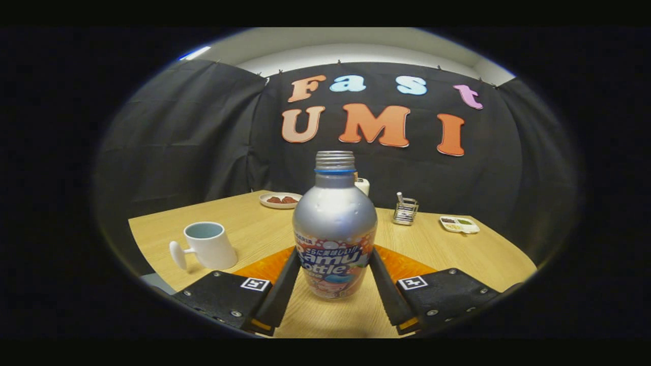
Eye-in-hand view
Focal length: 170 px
**Question:** Destination is the silver bottle. Moving the white plate at <469, 229> there: closer to the camera or farther from the camera?
**Answer:** closer

**Question:** Estimate the width of the silver bottle: is it below 3cm?
**Answer:** no

**Question:** For the white plate at <469, 229>, the stationary target, which direction must the white cup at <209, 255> be moved horizontally in the image?
**Answer:** right

**Question:** Moving the white cup horizontally to reach the silver bottle: right or left?
**Answer:** right

**Question:** Does the white plate at <469, 229> have to move farther from or closer to the camera to get to the white cup?
**Answer:** closer

